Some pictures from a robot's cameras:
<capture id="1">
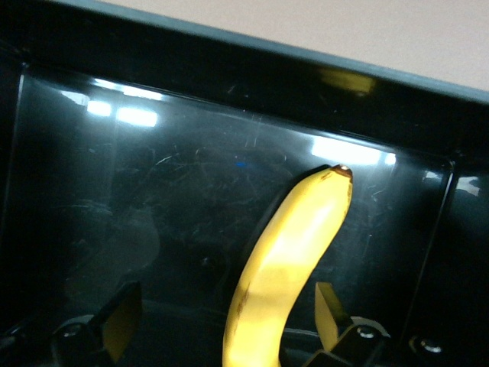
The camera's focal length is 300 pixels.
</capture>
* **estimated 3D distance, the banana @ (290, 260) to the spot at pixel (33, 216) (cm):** 18.1
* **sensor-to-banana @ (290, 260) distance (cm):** 16.8
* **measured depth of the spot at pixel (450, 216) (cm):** 19.4
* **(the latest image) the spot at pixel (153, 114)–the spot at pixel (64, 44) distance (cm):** 6.3
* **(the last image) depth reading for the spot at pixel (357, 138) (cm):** 19.8
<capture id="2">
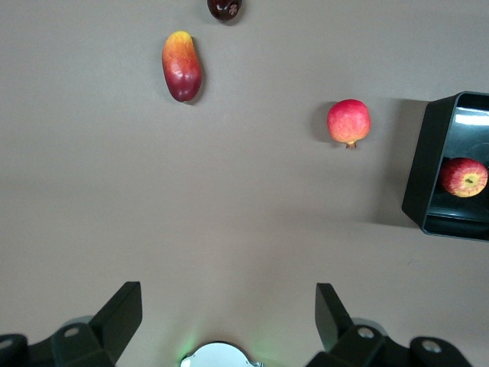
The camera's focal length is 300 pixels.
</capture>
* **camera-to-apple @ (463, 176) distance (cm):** 52.2
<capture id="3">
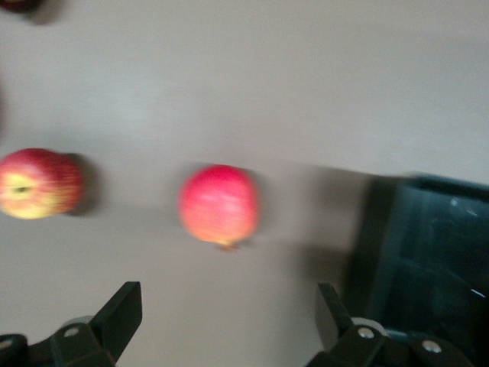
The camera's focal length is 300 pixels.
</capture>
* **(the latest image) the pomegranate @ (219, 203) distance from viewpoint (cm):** 26.7
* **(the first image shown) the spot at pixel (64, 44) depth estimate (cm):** 14.6
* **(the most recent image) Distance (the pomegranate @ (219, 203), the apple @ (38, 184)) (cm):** 17.7
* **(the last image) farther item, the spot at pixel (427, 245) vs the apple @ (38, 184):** spot at pixel (427, 245)
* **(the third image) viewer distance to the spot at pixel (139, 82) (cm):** 32.1
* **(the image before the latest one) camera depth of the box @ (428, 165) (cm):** 52.3
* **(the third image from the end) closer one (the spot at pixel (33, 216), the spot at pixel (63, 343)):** spot at pixel (63, 343)
